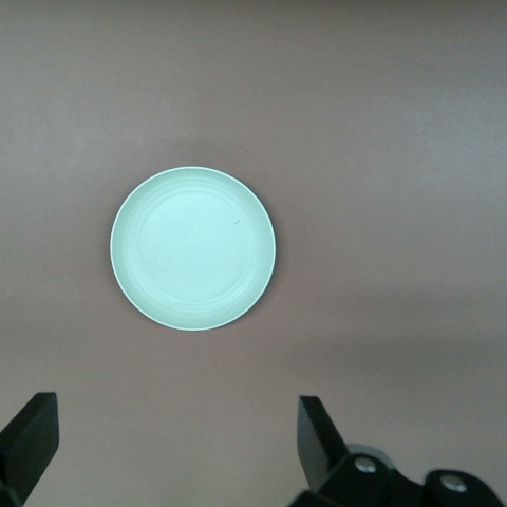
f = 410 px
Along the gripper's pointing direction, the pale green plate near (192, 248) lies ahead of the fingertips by 420 mm.
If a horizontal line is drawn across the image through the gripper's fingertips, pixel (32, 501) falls below it.
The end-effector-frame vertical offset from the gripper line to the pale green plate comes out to 20 mm up.
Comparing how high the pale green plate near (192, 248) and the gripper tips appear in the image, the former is higher.
